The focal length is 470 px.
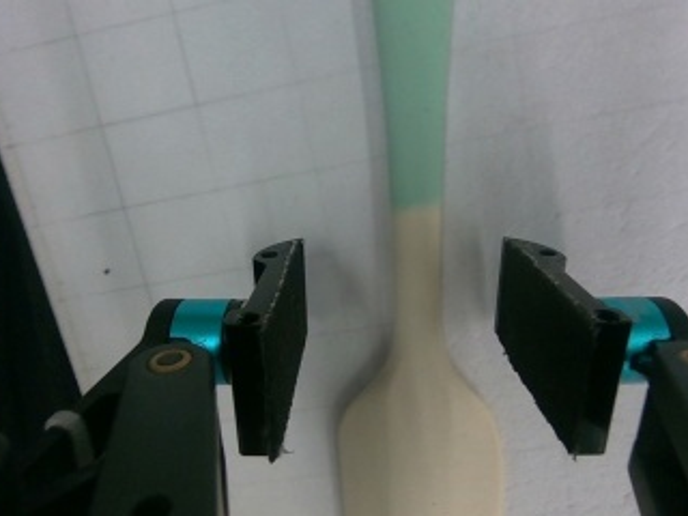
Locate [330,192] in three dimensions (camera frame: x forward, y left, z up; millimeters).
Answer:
(109, 3, 15)

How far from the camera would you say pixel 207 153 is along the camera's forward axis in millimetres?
110

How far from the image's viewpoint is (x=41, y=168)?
0.374 ft

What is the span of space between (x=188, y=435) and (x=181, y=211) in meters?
0.07

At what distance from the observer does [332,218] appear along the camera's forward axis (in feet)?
0.36

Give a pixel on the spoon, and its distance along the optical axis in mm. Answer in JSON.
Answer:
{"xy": [418, 323], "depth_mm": 112}

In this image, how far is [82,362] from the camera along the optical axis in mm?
125

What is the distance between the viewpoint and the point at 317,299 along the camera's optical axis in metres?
0.12

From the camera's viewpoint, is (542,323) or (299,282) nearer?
(542,323)

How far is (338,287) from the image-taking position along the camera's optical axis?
0.375 ft

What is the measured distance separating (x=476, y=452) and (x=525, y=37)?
0.10 m

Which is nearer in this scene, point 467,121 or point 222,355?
point 222,355

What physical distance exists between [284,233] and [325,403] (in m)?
0.05

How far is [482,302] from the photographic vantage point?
11.2 cm

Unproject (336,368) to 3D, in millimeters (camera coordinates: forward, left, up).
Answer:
(119, 2, -28)

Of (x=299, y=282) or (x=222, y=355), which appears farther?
(x=299, y=282)

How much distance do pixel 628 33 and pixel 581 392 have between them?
0.08 m

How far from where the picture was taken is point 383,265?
0.11 metres
